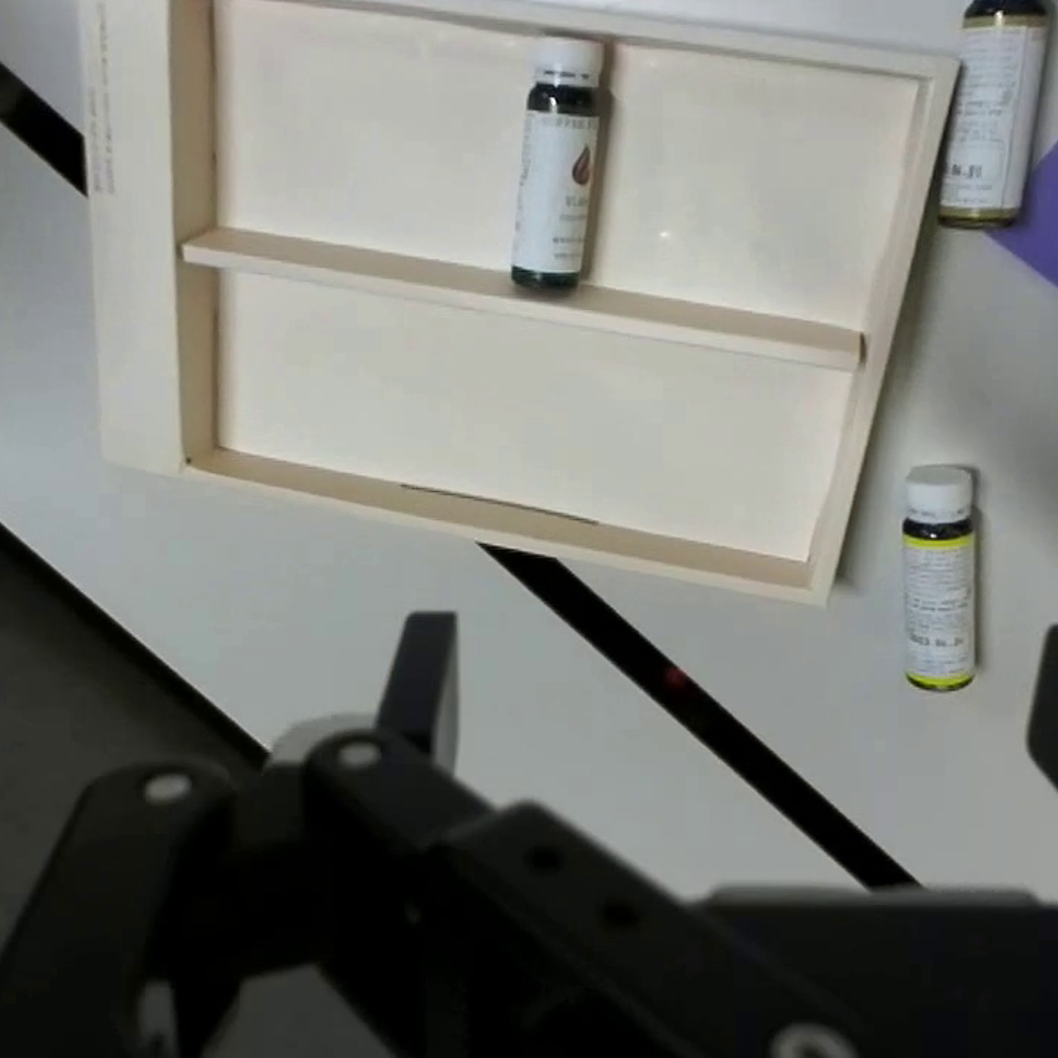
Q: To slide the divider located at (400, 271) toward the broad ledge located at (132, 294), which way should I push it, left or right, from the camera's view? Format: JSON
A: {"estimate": "left"}
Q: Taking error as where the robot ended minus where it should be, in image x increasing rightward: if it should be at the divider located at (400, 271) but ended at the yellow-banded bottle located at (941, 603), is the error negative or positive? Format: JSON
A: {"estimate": "positive"}
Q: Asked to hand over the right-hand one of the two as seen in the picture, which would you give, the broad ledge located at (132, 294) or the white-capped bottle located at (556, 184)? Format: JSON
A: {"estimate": "the white-capped bottle"}
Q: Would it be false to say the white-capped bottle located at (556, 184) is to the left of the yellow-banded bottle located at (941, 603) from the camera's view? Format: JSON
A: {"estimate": "no"}
